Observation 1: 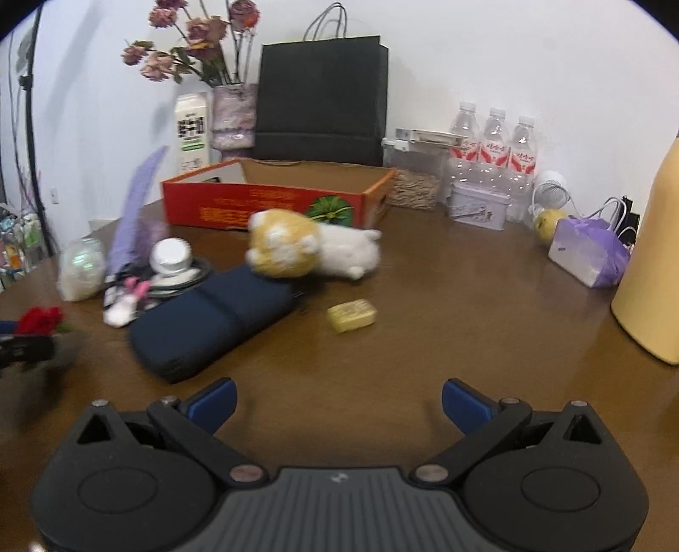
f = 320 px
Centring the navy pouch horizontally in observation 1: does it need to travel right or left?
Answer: right
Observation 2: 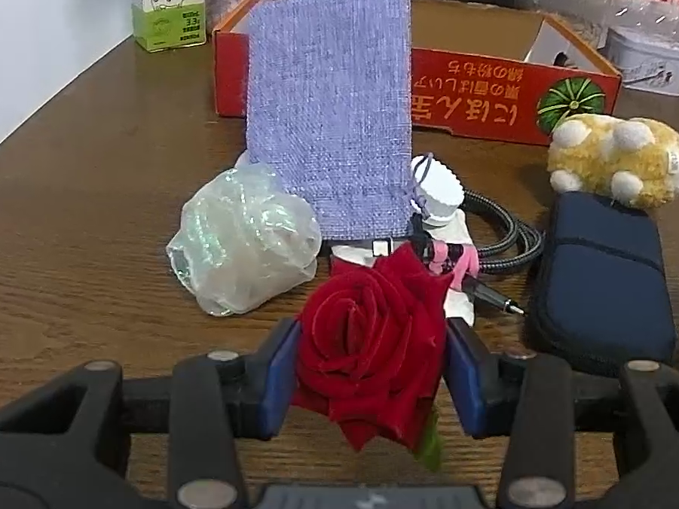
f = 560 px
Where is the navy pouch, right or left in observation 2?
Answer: right
